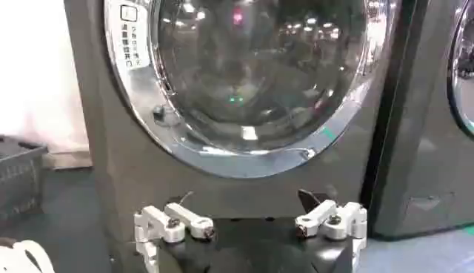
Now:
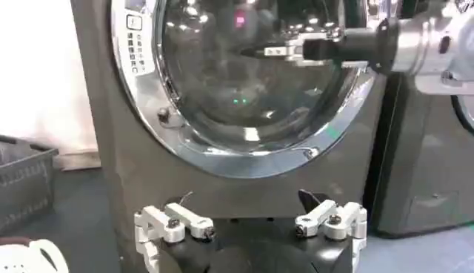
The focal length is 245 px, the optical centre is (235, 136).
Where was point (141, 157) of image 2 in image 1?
[135, 156]
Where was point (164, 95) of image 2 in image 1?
[159, 91]
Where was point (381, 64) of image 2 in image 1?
moved
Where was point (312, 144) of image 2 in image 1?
[309, 144]
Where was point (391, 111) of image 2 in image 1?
[389, 112]
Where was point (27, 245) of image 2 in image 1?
[11, 247]
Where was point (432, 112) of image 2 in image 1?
[430, 114]
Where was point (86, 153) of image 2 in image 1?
[76, 153]
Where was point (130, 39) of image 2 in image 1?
[125, 31]
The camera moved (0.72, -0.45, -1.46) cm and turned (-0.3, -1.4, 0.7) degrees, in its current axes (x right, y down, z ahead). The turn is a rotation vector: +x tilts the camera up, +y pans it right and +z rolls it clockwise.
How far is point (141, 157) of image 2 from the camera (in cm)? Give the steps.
Match in image 1: (135, 156)
Lens distortion: small
Without the rotation = (135, 156) rotated by (0.3, 1.4, -0.7) degrees = (142, 156)
Disparity in x = 142 - 141 = 1 px, too small to triangulate
Depth: about 50.6 cm
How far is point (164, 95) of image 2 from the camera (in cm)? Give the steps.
Match in image 1: (159, 91)
Lens distortion: small
Without the rotation = (159, 91) rotated by (0.3, 1.4, -0.7) degrees = (165, 91)
Disparity in y = 91 - 95 = -4 px, too small to triangulate
Depth: about 43.6 cm
